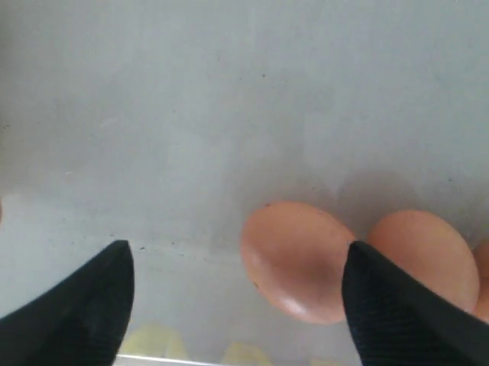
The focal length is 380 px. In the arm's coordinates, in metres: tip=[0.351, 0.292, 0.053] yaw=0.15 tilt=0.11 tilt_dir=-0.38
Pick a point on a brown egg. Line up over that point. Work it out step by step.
Brown egg: at (294, 244)
Going straight down, the gripper lands at: (230, 193)
Offset right in the picture ≈ 0.021 m
Offset up in the picture ≈ -0.002 m
Picture right, in the arm's axes = (cos(yaw), sin(yaw)) = (cos(0.15), sin(0.15)) = (0.989, 0.149)
Picture up, in the arm's axes = (-sin(yaw), cos(yaw)) = (-0.149, 0.989)
Move = offset right · picture right + offset up · picture up = 0.021 · (0.989, 0.149) + (-0.002) · (-0.149, 0.989) = (0.021, 0.001) m
Target = tip + move = (0.351, 0.292) + (0.021, 0.001) = (0.372, 0.293) m
Length of the move = √(0.021² + 0.001²) = 0.021 m
Lined up before the move (within 0.02 m)? 0.021 ≥ 0.02, so no
